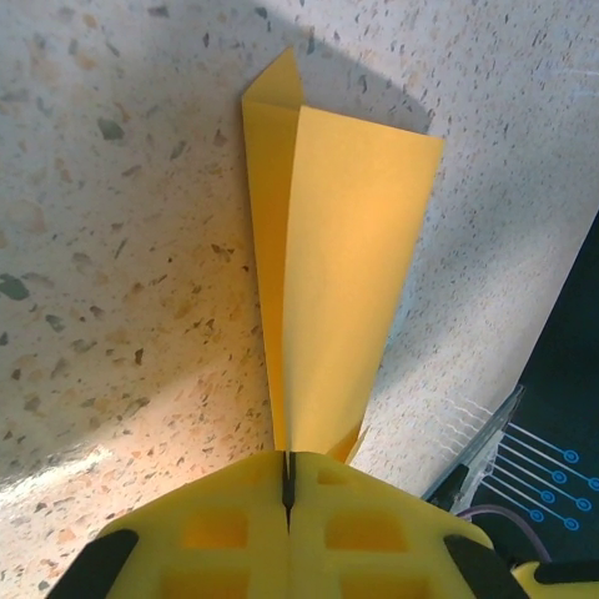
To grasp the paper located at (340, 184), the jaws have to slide right.
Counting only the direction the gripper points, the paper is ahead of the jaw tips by 1.9 inches.
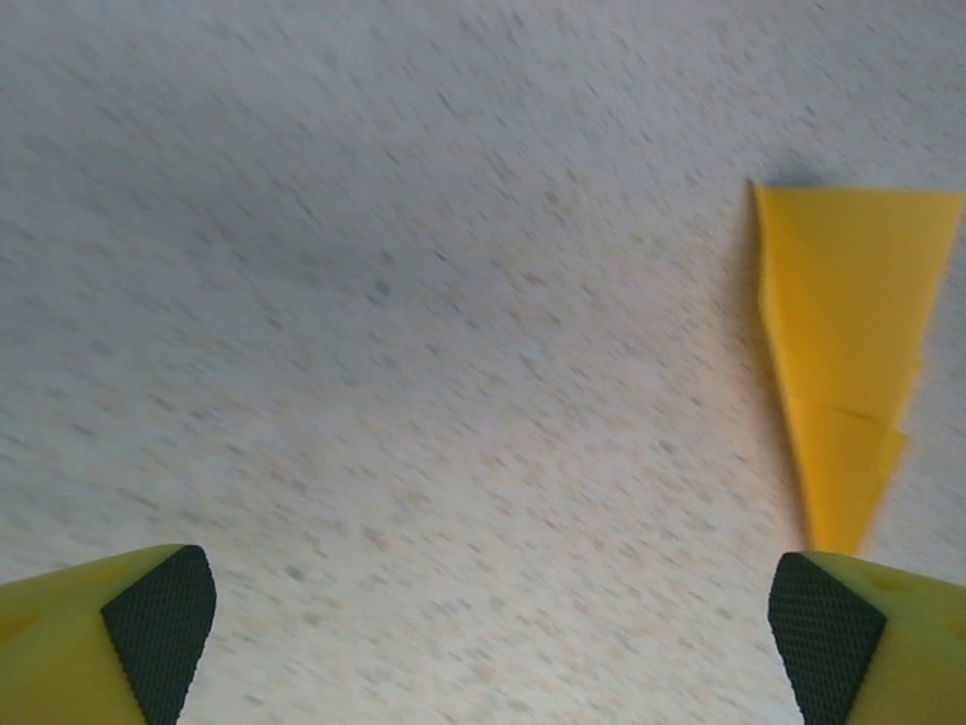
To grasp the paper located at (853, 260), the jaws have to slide right.
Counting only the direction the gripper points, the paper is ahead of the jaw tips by 7.3 inches.
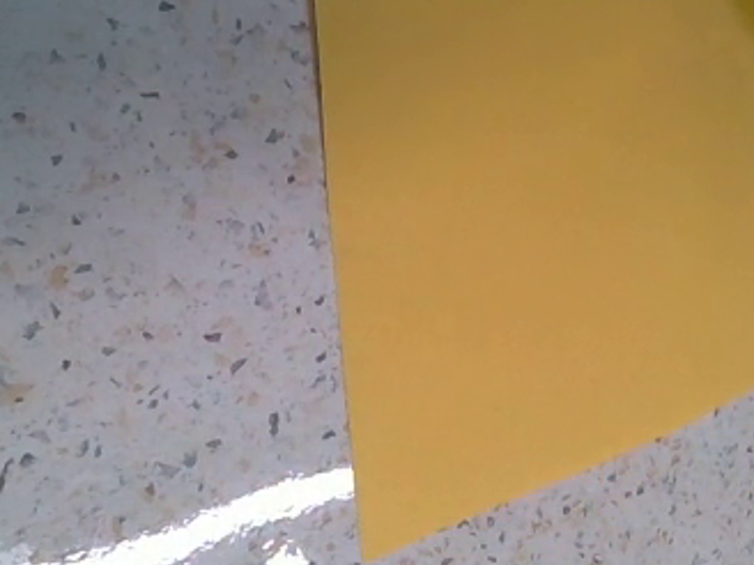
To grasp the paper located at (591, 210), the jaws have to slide right.
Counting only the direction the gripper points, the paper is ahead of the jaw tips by 4.8 inches.
